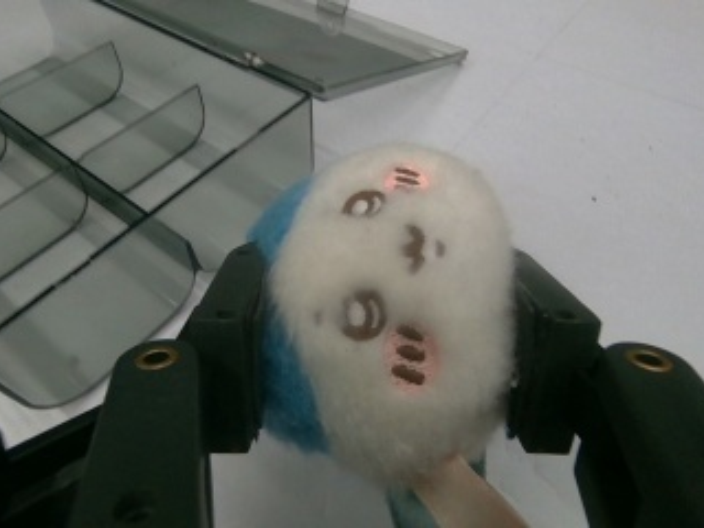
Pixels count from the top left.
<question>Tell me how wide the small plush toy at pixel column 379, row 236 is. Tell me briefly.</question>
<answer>Just about 42 mm.</answer>
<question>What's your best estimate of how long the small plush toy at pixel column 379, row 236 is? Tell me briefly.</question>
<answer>It's about 62 mm long.</answer>
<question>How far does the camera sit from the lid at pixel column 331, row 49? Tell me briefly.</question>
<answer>Roughly 260 mm from the viewpoint.</answer>
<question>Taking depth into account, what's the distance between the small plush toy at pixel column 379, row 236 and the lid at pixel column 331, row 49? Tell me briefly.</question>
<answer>Best guess: 209 mm.</answer>
